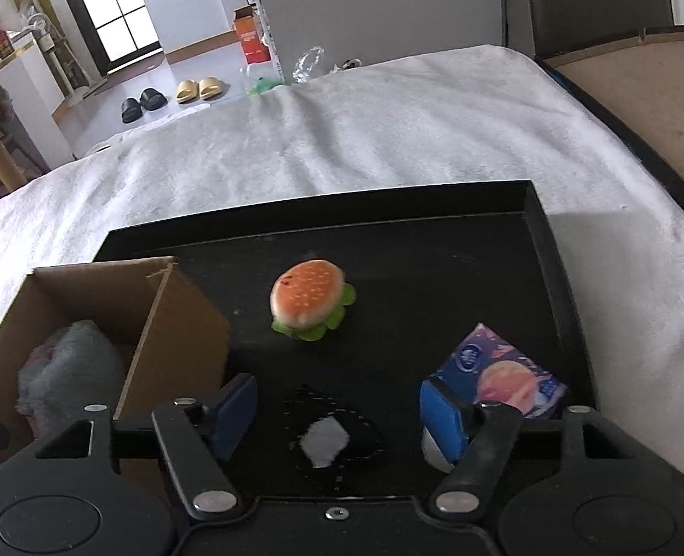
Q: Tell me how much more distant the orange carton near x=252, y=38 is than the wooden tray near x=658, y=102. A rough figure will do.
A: 128 cm.
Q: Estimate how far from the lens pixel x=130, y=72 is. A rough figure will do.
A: 230 cm.
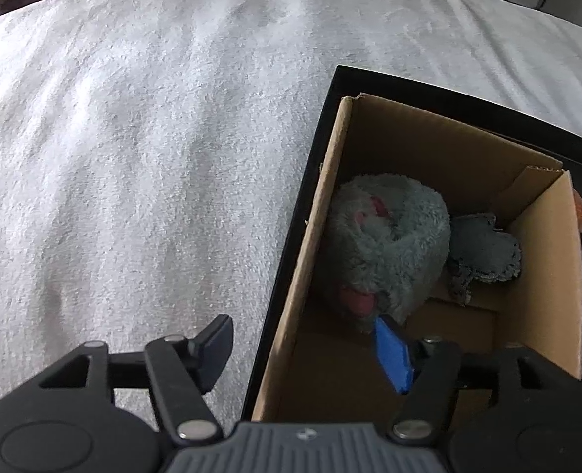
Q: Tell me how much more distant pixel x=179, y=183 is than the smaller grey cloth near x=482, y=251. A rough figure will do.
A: 6 cm.
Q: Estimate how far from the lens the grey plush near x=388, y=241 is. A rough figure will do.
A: 17 cm.
